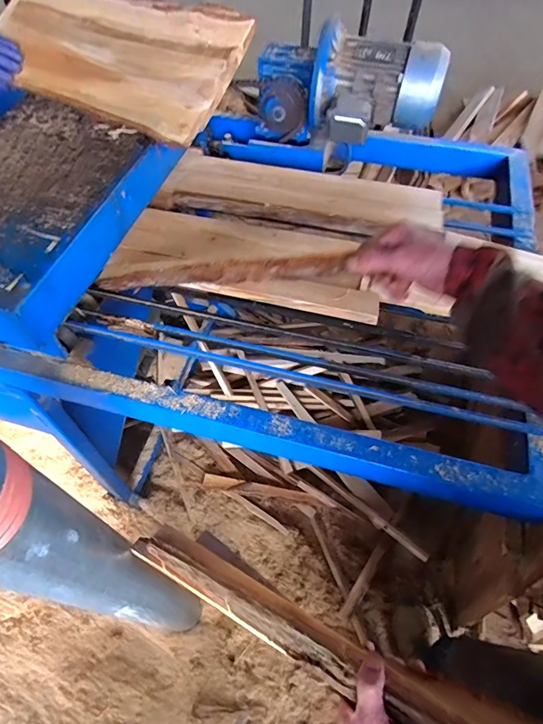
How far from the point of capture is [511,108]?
1.932 metres

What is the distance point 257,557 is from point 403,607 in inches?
17.64

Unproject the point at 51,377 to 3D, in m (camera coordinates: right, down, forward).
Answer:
(-0.337, 0.025, 0.621)

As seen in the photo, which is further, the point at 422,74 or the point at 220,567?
the point at 422,74

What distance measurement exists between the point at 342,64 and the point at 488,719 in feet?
3.569

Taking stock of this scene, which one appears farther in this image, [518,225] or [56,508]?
[518,225]

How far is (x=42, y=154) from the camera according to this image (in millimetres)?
724

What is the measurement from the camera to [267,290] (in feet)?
2.287

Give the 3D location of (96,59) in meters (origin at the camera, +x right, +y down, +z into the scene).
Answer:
(-0.331, -0.564, 0.807)

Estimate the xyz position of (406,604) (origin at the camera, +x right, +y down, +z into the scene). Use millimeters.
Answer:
(393, 714, 1184)

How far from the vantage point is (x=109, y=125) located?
782mm

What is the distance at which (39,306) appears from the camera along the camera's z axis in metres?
0.558

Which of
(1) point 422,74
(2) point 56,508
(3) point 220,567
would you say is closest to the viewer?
(2) point 56,508

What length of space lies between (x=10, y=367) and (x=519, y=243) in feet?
3.091

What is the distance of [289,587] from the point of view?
119.4 cm

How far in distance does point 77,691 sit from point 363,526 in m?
0.924

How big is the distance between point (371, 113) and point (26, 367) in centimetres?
85.3

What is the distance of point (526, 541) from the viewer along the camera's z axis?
617 mm

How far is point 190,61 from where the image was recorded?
761mm

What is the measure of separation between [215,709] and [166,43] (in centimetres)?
151.3

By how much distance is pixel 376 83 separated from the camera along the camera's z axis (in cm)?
90.8

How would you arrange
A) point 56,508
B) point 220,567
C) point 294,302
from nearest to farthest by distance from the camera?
point 56,508 < point 220,567 < point 294,302

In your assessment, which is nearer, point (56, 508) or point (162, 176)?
point (56, 508)
